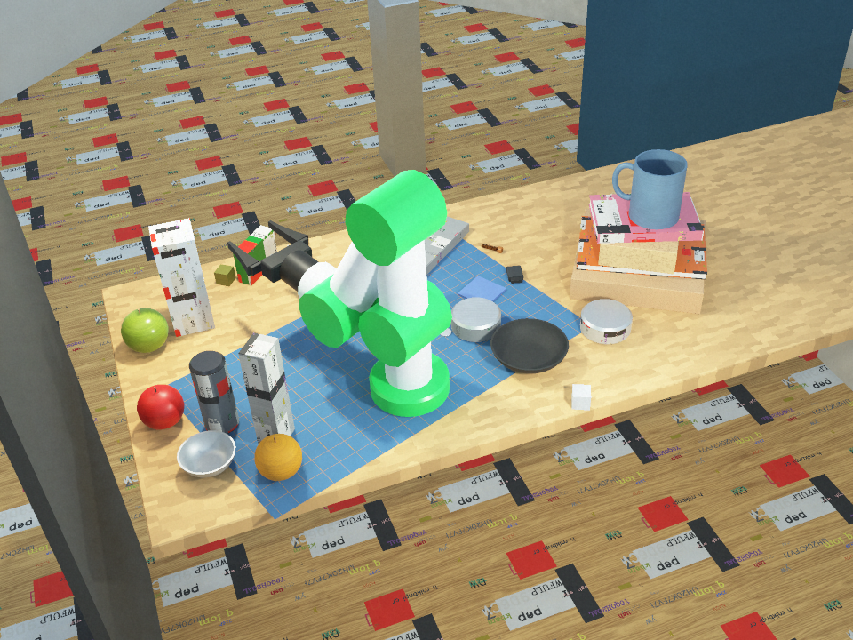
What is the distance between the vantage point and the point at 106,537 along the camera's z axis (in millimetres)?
1654

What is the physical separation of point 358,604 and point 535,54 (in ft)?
9.490

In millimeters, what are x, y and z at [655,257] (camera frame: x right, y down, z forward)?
(387, -106, 1632)

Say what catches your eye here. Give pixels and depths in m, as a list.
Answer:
- tile (482, 289): 1.719 m
- bowl (206, 453): 1.443 m

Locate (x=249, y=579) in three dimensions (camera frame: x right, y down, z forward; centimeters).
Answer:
(-41.5, 60.6, 225.6)

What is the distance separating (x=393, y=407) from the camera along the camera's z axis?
58.26 inches

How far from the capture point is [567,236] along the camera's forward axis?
1841 mm

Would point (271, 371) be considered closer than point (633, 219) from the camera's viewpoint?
Yes

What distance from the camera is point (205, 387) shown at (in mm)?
1405

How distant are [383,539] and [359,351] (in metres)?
0.861

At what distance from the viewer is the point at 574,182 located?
198.4 centimetres

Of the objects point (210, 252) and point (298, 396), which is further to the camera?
point (210, 252)

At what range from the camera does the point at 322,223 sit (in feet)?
11.055

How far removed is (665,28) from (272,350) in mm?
1995

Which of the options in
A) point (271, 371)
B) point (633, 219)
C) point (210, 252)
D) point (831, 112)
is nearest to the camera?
point (271, 371)

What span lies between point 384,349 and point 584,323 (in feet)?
1.214

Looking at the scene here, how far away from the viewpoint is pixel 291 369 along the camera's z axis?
158.4 centimetres

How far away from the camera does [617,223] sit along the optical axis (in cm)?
165.6
